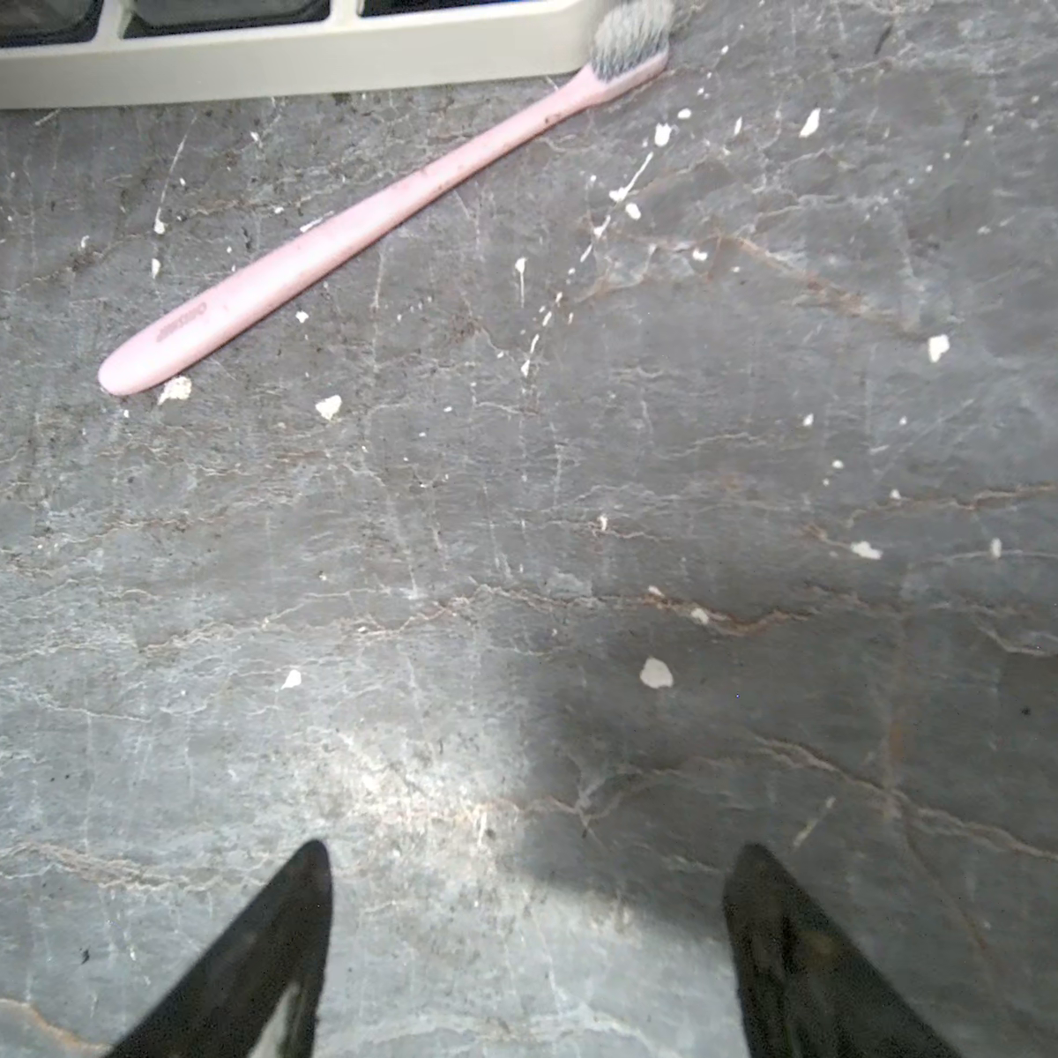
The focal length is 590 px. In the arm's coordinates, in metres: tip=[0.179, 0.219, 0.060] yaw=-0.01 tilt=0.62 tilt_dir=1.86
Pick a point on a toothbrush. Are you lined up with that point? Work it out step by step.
Toothbrush: at (627, 56)
Spot straight below the gripper: (587, 779)
Error right in the picture ≈ 0.012 m
Error up in the picture ≈ 0.168 m
Picture right, in the arm's axes = (cos(yaw), sin(yaw)) = (cos(-0.01), sin(-0.01)) = (1.000, -0.010)
Picture up, in the arm's axes = (-sin(yaw), cos(yaw)) = (0.010, 1.000)
Move = error right × picture right + error up × picture up = 0.012 × (1.000, -0.010) + 0.168 × (0.010, 1.000) = (0.014, 0.168) m
Goal = tip + move = (0.179, 0.219) + (0.014, 0.168) = (0.193, 0.387) m
Distance to move = √(0.014² + 0.168²) = 0.169 m
Lined up (within 0.02 m)? 0.169 ≥ 0.02, so no
